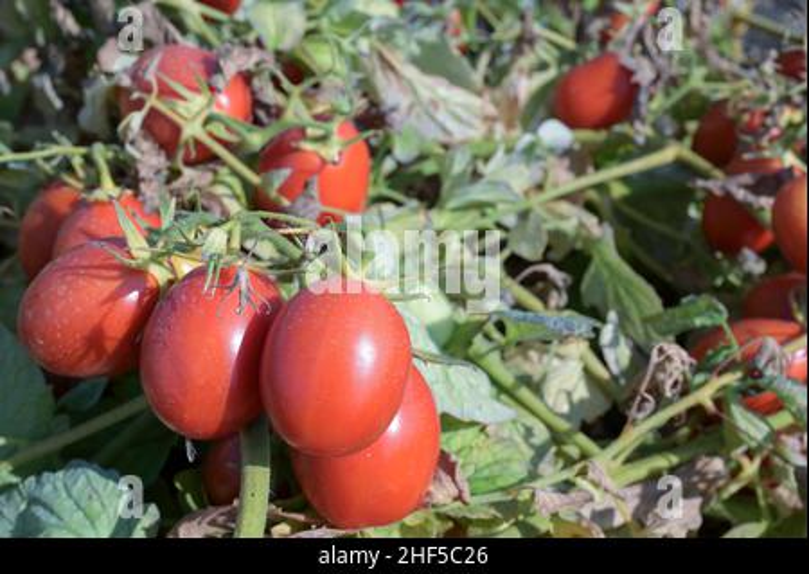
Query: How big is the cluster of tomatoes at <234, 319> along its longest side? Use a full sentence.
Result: Judging from the image, the cluster of tomatoes at <234, 319> is about 0.176 metres long.
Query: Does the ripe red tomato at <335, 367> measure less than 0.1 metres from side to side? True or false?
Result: true
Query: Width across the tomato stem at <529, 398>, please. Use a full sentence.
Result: Measured across, the tomato stem at <529, 398> comes to 0.007 metres.
